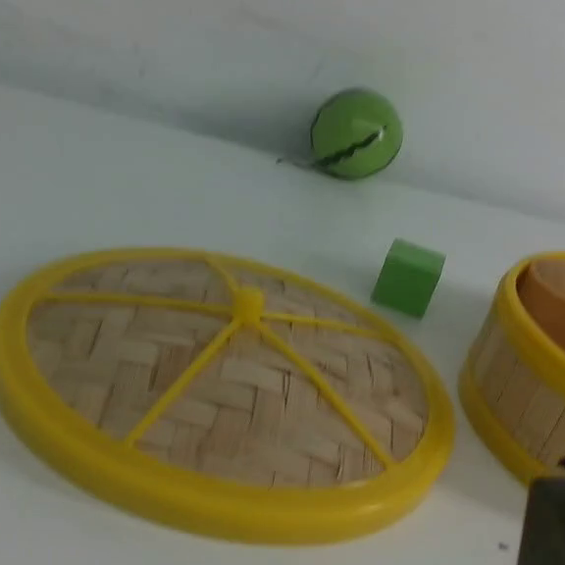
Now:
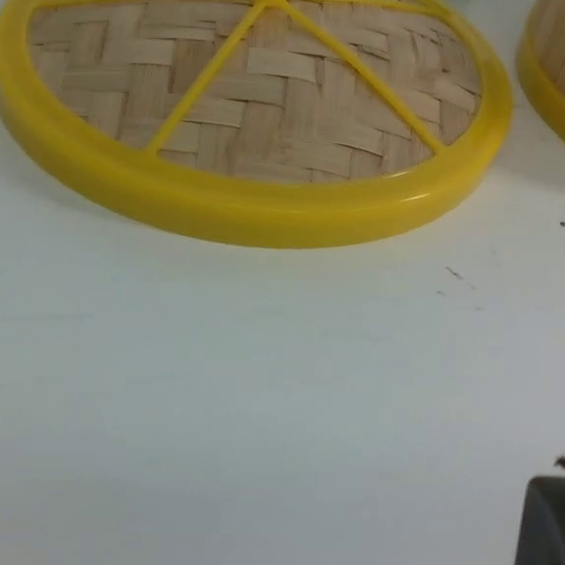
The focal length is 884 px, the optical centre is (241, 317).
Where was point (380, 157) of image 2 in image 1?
[336, 467]
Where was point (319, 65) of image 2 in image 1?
[286, 379]
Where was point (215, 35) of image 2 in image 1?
[195, 343]
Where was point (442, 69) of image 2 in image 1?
[394, 391]
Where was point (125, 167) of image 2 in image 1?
[103, 455]
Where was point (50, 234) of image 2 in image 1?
[23, 513]
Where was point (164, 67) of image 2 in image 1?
[148, 366]
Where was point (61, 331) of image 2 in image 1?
out of view
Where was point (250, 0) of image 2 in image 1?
[229, 316]
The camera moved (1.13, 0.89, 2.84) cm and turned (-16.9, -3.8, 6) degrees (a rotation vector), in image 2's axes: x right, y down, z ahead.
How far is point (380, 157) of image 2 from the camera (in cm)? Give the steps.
Match in image 1: (336, 467)
Lens distortion: small
With the camera's turn undone = (336, 467) rotated by (16.9, 3.8, -6) degrees = (397, 191)
Parallax in y = 191 − 157 = 34 px
Pixels from centre = 191 − 317 = -126 px
Depth = (focal length × move down − pixels from centre × move ahead) ÷ parallax = (884 × 0.89 − (-126) × 2.84) ÷ 34 = (786.76 − (-357.84)) ÷ 34 = 1144.6 ÷ 34 = 33.7 cm
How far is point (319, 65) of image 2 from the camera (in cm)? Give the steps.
Match in image 1: (286, 379)
Lens distortion: small
With the camera's turn undone = (286, 379) rotated by (16.9, 3.8, -6) degrees = (340, 106)
Parallax in y = 106 − 65 = 41 px
Pixels from centre = 106 − 317 = -211 px
Depth = (focal length × move down − pixels from centre × move ahead) ÷ parallax = (884 × 0.89 − (-211) × 2.84) ÷ 41 = (786.76 − (-599.24)) ÷ 41 = 1386 ÷ 41 = 33.8 cm
